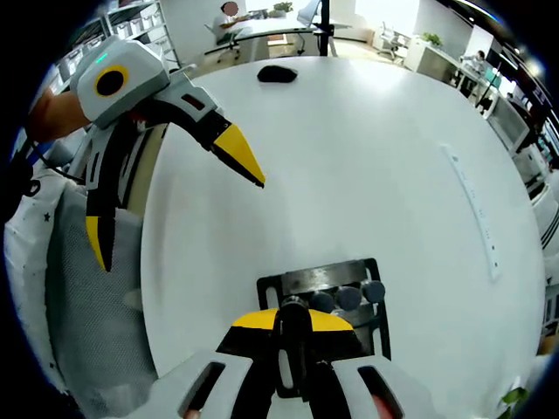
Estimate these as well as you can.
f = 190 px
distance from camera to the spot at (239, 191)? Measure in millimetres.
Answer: I'd say 237 millimetres.
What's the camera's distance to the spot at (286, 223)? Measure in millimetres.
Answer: I'd estimate 218 millimetres.
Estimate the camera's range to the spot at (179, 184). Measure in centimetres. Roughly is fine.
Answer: Approximately 25 centimetres.
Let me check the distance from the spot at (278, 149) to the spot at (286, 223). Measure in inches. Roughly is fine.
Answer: About 5 inches apart.
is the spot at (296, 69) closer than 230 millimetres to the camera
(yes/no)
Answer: no
